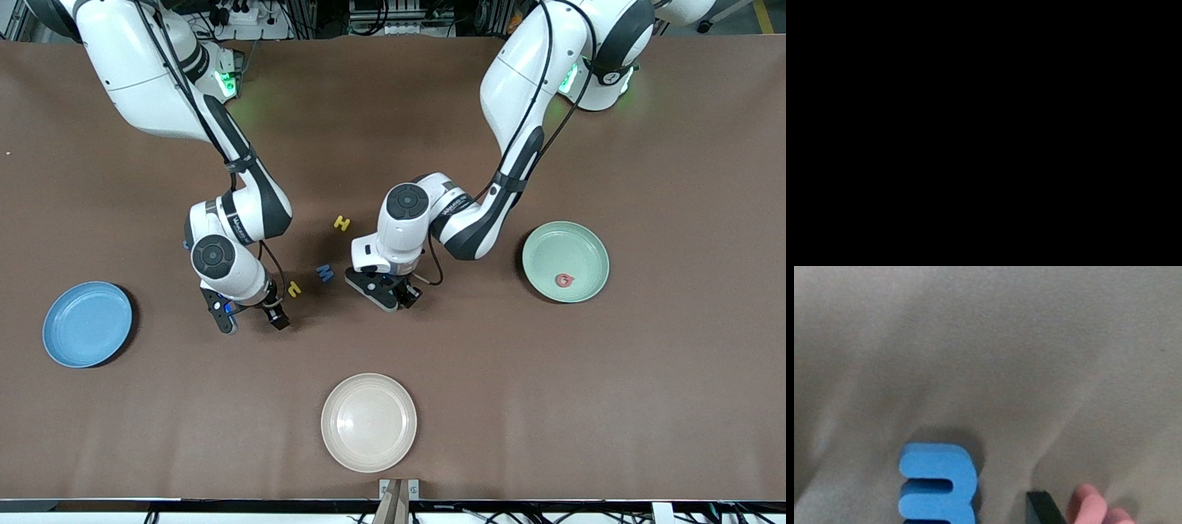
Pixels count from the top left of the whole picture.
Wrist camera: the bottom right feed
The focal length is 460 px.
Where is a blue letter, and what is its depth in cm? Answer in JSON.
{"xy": [936, 504], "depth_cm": 14.3}
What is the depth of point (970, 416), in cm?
14.6
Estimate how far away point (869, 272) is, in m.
0.14
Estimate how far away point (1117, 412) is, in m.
0.15
